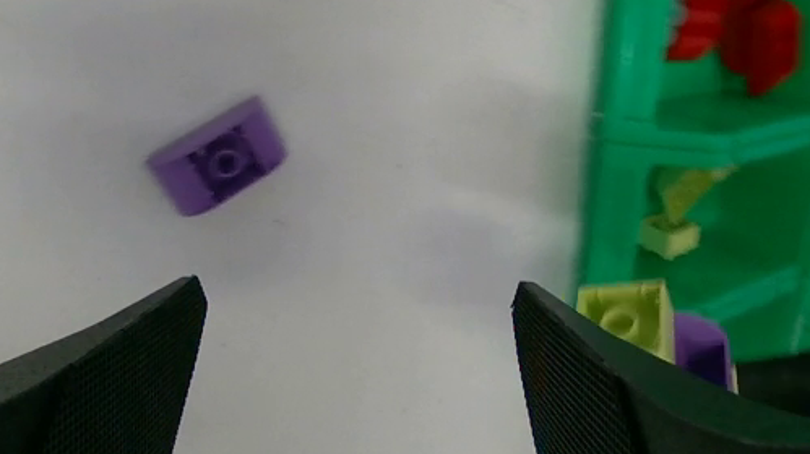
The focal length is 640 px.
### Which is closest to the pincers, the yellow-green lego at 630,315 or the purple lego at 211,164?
the yellow-green lego

